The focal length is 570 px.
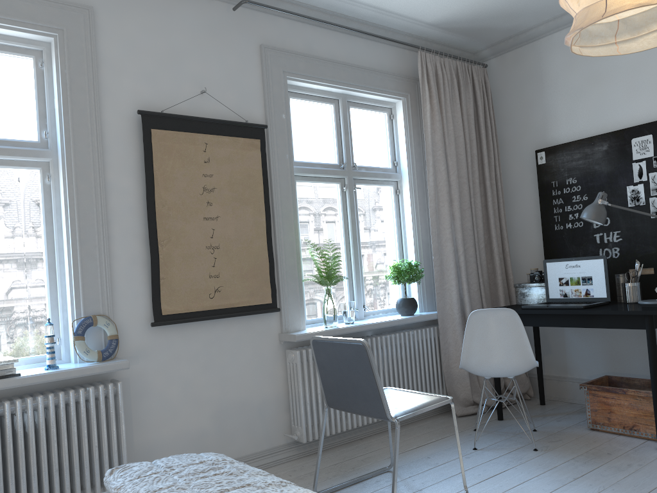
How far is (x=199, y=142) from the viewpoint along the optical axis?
3175 millimetres

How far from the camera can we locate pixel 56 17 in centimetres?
278

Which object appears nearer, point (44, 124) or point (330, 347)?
point (330, 347)

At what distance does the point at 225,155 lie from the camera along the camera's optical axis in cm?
327

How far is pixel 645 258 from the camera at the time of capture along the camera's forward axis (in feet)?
12.3

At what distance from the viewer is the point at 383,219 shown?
4.24 meters

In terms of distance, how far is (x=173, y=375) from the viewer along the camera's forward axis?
3035 millimetres

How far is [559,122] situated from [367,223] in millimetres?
1634

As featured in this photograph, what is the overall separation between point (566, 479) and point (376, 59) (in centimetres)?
298

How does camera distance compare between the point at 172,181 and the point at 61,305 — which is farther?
the point at 172,181

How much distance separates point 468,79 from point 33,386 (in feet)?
11.9

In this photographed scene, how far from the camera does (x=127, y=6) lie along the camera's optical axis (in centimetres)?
303

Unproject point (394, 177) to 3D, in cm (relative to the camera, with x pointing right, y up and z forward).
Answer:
(49, 60, 426)

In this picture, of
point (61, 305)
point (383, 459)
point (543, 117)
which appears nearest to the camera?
point (61, 305)

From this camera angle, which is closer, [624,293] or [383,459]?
[383,459]

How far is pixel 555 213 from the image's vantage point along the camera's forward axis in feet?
13.9

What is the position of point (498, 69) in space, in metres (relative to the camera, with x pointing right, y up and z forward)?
(1.39, 1.53, 4.63)

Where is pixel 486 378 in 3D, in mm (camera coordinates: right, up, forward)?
(947, -727, 3408)

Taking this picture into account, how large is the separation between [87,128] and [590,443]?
10.6 feet

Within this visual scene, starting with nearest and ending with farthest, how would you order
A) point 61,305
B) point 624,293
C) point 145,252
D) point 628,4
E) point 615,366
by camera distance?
point 628,4 → point 61,305 → point 145,252 → point 624,293 → point 615,366

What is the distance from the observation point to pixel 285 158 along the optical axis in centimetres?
356

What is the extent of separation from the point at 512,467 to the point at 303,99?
8.49 ft

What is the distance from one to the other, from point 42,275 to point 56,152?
614 mm
